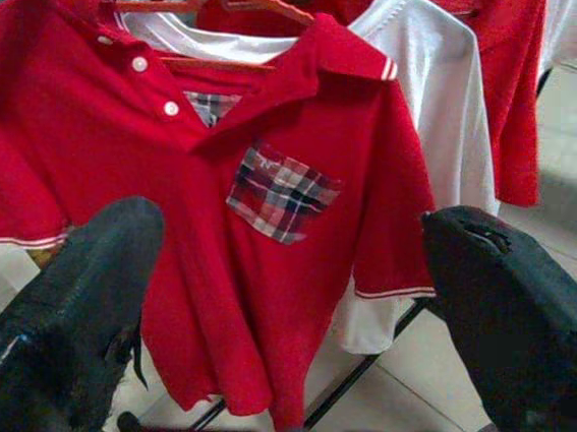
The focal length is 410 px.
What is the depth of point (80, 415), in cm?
6.8
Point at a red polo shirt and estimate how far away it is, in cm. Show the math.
Location: (232, 199)
Edges: (5, 2), (347, 283)
Apparent size = √((347 - 5)² + (283 - 2)²) = 443 px
Physical size ≈ 40.2 cm
Depth = focal length × physical size / apparent size = 410 × 40.2 / 443 = 37.2 cm
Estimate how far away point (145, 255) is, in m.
0.09
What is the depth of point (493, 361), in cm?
7.5
